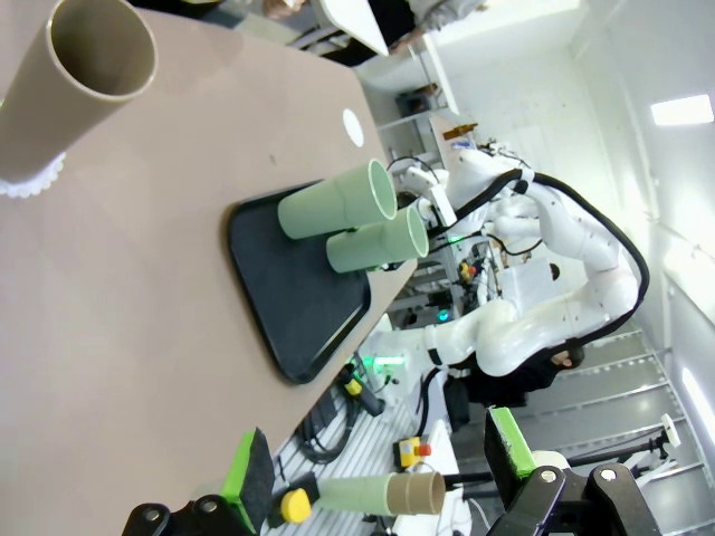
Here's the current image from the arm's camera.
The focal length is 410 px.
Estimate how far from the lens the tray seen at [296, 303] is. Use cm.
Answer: 59.0
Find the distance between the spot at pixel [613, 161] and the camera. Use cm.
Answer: 383.7
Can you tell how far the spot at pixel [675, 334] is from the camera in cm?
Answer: 329.9
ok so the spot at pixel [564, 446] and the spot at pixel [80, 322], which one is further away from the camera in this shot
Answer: spot at pixel [564, 446]
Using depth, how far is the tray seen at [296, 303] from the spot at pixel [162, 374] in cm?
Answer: 26.0
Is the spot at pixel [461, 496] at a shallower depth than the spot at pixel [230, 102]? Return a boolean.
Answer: false
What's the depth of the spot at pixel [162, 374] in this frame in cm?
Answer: 35.8
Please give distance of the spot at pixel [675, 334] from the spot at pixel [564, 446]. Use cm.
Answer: 172.5
